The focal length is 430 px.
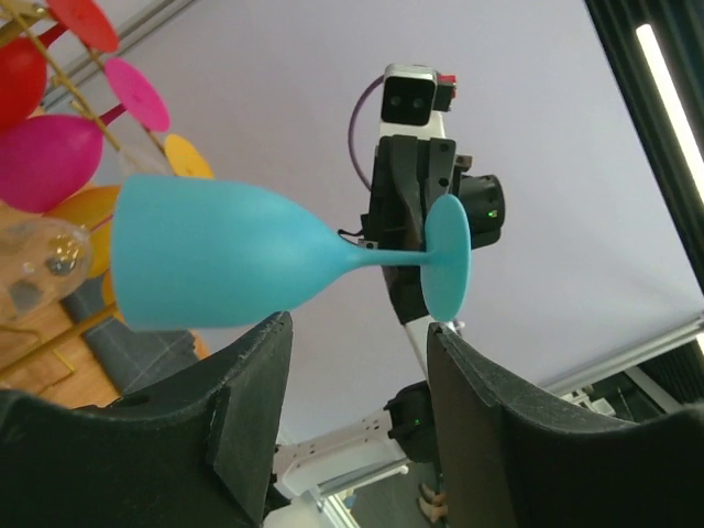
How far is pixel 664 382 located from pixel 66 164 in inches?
222.41

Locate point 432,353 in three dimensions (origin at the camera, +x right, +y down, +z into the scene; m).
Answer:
(0.022, 0.025, 0.126)

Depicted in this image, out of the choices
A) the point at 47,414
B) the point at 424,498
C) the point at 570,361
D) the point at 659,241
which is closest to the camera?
the point at 47,414

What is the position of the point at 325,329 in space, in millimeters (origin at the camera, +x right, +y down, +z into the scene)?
(-72, 132, 924)

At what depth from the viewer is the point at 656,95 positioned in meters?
2.630

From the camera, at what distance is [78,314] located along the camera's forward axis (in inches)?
24.70

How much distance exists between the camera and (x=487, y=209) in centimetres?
42.3

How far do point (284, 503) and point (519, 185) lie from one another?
0.688 metres

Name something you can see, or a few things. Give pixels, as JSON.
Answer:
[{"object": "blue wine glass", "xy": [220, 264]}]

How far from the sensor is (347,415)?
0.978m

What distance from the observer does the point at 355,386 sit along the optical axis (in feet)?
3.141

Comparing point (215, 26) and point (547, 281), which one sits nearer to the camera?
point (215, 26)

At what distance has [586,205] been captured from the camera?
82.6 centimetres

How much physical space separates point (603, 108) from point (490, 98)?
208mm

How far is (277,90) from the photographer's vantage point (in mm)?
801

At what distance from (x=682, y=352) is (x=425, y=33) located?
4619mm

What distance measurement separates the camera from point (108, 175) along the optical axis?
0.859 meters

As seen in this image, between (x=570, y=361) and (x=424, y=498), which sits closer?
(x=570, y=361)
